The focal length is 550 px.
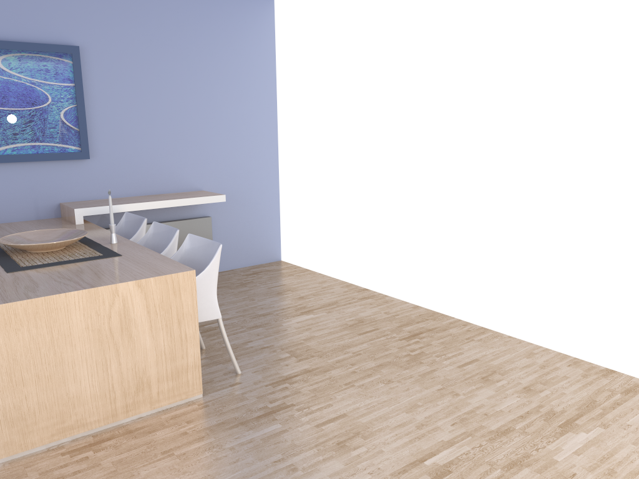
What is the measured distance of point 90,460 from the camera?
2.46m

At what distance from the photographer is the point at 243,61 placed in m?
5.43

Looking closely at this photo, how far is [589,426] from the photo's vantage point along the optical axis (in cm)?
268

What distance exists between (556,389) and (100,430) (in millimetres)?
2405

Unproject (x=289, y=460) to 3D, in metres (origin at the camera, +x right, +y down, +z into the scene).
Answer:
(-0.13, 0.98, 2.44)

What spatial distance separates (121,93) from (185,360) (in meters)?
2.83

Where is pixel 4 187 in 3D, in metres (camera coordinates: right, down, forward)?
(-2.48, -0.41, 4.34)

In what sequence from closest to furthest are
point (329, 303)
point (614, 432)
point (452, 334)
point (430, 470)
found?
point (430, 470)
point (614, 432)
point (452, 334)
point (329, 303)

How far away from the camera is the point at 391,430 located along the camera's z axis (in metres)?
2.67

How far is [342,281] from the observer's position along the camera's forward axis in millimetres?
5218

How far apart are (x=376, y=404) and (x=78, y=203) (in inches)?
119

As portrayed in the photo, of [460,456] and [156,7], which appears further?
[156,7]

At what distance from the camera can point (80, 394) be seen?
2.61 m

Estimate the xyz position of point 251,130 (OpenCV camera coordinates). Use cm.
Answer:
(-69, -111, 559)

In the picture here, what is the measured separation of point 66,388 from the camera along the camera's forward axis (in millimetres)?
2570

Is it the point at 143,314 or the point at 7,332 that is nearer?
the point at 7,332

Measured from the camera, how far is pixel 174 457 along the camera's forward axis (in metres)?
2.47

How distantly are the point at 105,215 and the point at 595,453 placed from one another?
13.4 feet

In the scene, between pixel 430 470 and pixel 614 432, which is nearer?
pixel 430 470

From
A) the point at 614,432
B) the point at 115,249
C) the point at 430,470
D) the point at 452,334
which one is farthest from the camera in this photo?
the point at 452,334

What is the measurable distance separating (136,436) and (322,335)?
5.09ft

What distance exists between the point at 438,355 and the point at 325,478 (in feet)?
4.75

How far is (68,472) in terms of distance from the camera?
2.38 m
